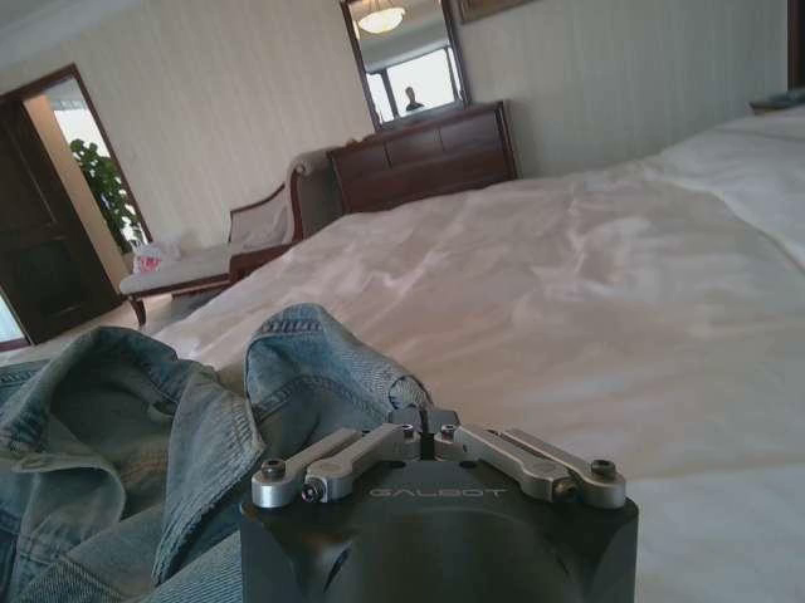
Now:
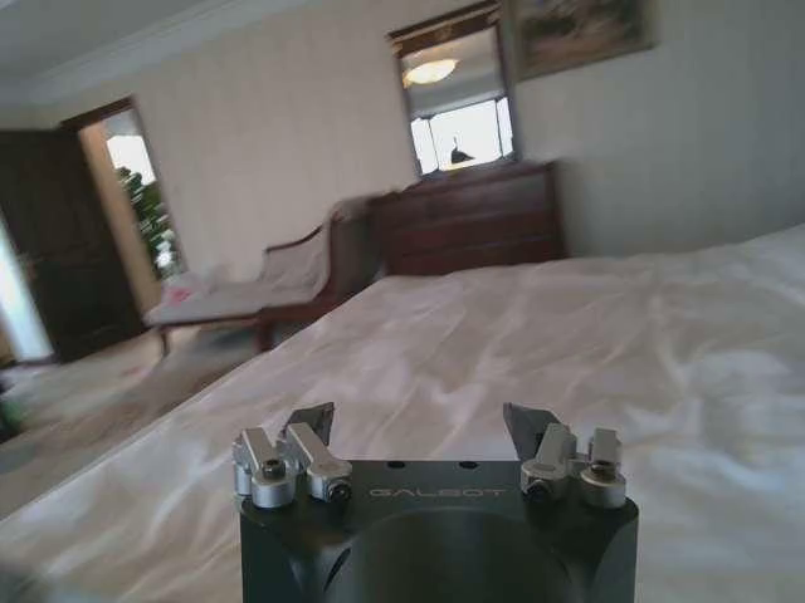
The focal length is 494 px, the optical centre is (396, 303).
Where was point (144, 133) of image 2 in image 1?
[90, 103]
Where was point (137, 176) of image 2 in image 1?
[92, 147]
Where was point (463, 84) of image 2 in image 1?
[413, 34]
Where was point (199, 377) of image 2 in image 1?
hidden
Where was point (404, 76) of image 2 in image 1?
[354, 25]
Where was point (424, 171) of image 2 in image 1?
[381, 122]
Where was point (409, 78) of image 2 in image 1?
[359, 27]
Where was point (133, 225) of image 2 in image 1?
[93, 200]
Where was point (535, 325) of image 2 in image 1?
[473, 230]
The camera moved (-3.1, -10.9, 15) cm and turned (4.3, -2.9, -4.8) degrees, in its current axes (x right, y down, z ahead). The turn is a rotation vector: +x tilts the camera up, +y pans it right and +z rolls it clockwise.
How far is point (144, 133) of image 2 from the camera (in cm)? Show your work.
Same point in image 1: (90, 103)
Lens distortion: small
With the camera's turn undone = (90, 103) rotated by (-4.3, 2.9, 4.8) degrees = (147, 128)
Disparity in y = 128 − 133 = -5 px, too small to triangulate
Depth ≈ 418.8 cm
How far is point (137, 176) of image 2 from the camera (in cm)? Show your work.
Same point in image 1: (92, 147)
Lens distortion: small
With the camera's turn undone = (92, 147) rotated by (-4.3, 2.9, 4.8) degrees = (143, 168)
Disparity in y = 168 − 176 = -8 px, too small to triangulate
Depth ≈ 493.0 cm
